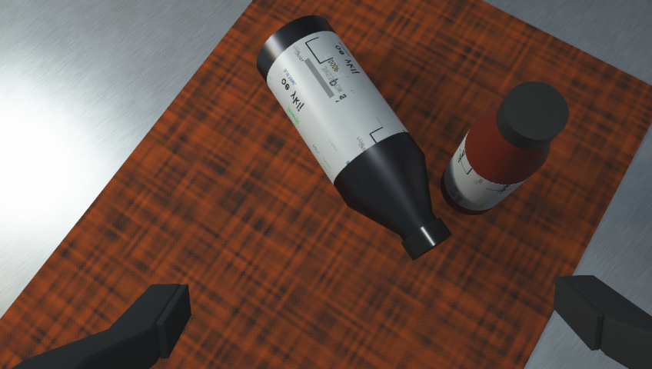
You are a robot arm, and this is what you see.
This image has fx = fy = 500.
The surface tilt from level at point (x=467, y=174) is 90 degrees.
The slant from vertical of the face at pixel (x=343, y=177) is 32 degrees.
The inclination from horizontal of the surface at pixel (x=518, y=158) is 72 degrees.
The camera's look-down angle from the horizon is 74 degrees.
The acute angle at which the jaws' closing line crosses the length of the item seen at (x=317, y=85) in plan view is 59 degrees.
